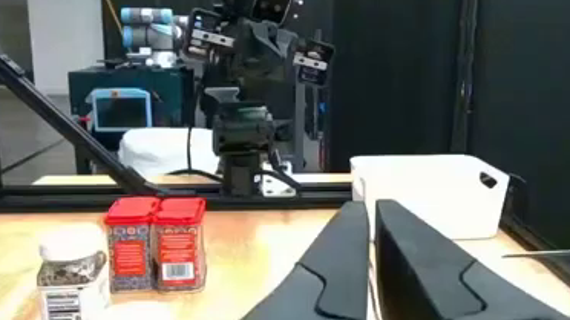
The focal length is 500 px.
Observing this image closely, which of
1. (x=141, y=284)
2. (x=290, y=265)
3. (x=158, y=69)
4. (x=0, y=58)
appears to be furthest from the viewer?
(x=158, y=69)

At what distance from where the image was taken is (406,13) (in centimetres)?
141.3

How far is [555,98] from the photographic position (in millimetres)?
1318

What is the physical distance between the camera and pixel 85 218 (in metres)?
0.728

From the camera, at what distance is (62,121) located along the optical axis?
2.376ft

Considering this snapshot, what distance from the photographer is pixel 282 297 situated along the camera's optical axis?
0.213ft

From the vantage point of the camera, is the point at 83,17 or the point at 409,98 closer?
the point at 409,98

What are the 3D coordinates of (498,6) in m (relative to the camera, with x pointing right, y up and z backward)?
(0.591, 0.423, -1.306)

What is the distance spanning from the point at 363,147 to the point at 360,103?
145 millimetres

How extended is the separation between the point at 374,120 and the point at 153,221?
1.121 metres

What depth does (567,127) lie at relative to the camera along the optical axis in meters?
1.330

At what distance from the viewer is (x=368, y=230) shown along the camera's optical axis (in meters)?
0.089

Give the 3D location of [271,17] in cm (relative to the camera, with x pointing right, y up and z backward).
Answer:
(-1.5, 18.0, -62.0)

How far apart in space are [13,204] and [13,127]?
4718 mm

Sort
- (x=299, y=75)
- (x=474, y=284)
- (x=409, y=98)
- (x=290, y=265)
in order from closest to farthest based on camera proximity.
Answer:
1. (x=474, y=284)
2. (x=290, y=265)
3. (x=299, y=75)
4. (x=409, y=98)

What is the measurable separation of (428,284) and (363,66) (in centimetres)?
147.9

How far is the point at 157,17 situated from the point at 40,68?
9.497 feet

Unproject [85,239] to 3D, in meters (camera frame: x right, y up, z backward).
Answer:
(-0.152, -0.061, -0.394)

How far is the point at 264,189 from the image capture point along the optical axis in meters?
0.781

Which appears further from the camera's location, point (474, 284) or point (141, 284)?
point (141, 284)

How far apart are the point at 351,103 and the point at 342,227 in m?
1.479

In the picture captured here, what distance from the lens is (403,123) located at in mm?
1503

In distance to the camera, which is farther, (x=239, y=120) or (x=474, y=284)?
(x=239, y=120)
